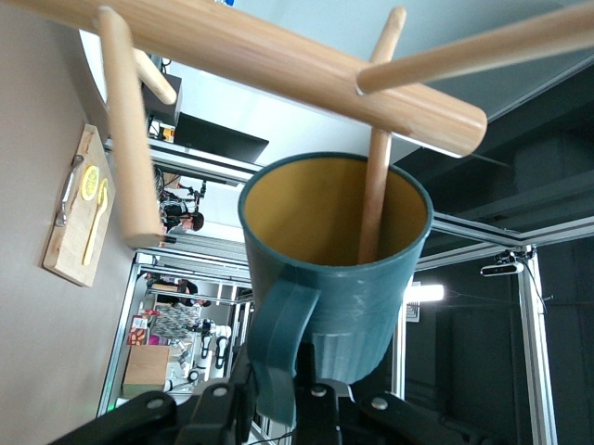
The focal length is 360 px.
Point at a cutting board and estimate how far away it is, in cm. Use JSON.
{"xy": [67, 246], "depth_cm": 55.6}
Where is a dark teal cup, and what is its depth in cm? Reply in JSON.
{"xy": [335, 303], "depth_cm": 13.1}
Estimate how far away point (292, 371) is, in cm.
12.1
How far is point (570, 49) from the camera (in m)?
0.097
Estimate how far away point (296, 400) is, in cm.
11.8
